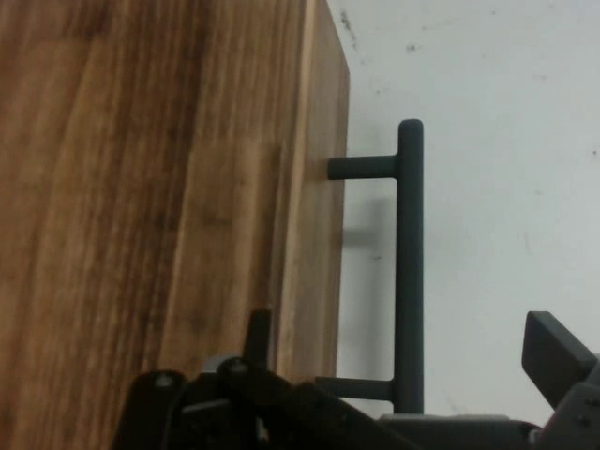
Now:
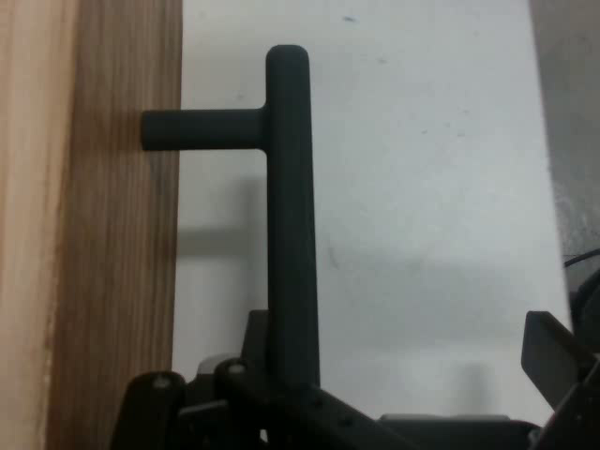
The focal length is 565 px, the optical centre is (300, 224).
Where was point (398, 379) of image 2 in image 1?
out of view
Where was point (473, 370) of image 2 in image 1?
out of view
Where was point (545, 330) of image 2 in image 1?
on the gripper
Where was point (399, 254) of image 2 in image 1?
out of view
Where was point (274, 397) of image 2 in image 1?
on the gripper
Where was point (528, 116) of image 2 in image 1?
out of view
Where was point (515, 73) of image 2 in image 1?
out of view
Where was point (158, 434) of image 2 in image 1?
on the gripper
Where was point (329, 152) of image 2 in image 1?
out of view
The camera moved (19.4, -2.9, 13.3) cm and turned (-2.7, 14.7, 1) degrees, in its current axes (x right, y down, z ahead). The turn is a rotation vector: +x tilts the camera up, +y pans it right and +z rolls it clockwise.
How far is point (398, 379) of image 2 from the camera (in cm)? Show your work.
Same point in image 1: out of view, so can't triangulate
Estimated depth ≈ 23.1 cm
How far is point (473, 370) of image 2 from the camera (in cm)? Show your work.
Same point in image 1: out of view, so can't triangulate
Estimated depth ≈ 23.1 cm
